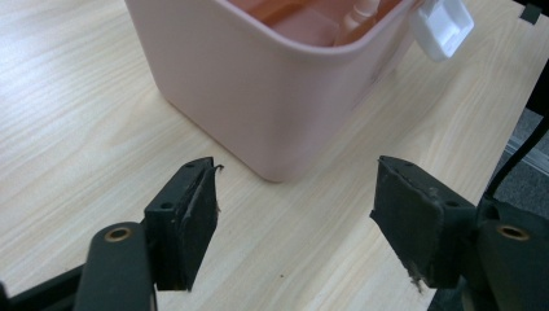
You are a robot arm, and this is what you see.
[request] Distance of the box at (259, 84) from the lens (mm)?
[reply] Looks like 133 mm.
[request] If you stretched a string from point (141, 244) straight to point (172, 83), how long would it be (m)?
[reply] About 0.16 m apart.
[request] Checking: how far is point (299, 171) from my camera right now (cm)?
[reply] Roughly 21 cm from the viewpoint.
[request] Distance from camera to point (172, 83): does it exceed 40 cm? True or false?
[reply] false
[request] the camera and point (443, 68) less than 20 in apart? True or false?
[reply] true
